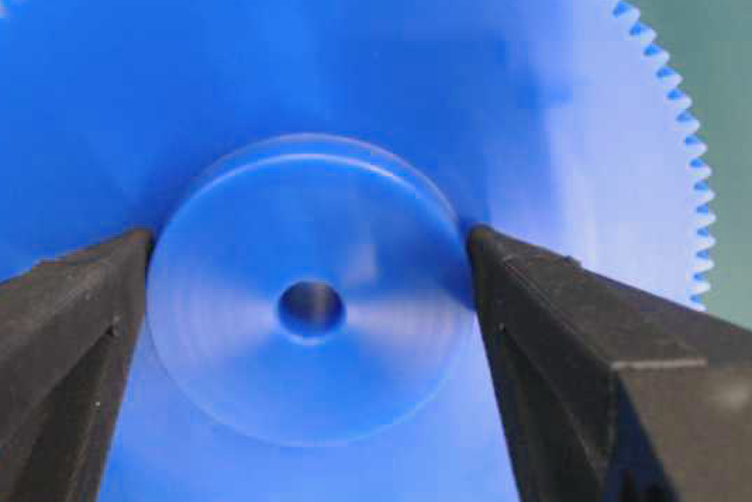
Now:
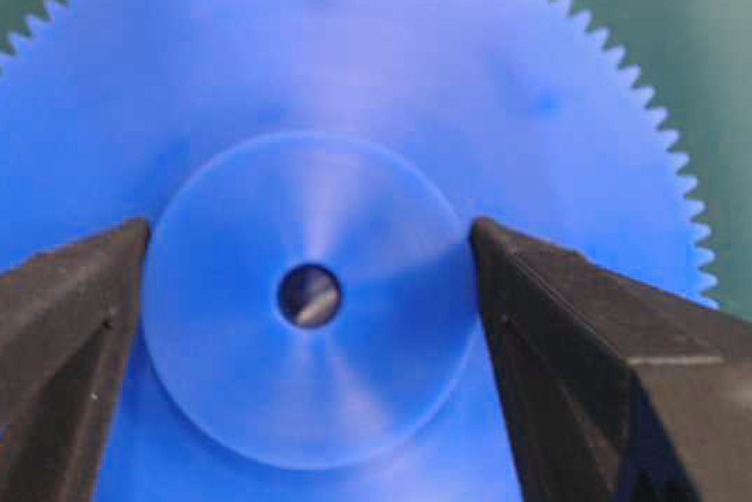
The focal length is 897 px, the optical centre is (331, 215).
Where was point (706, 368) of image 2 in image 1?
on the gripper
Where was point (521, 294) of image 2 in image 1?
on the gripper
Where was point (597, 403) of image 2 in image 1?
on the gripper
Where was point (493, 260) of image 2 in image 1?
on the gripper
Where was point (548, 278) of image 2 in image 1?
on the gripper
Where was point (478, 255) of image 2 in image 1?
on the gripper
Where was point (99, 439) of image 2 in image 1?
on the gripper
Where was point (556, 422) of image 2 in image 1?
on the gripper
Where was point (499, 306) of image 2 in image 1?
on the gripper
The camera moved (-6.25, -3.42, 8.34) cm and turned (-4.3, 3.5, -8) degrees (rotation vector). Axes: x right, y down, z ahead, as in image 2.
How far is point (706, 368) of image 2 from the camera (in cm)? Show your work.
In image 1: it moves with the camera, so can't triangulate
Estimated depth ≈ 9.2 cm
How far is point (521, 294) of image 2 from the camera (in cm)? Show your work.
In image 1: it moves with the camera, so can't triangulate
Estimated depth ≈ 12.7 cm
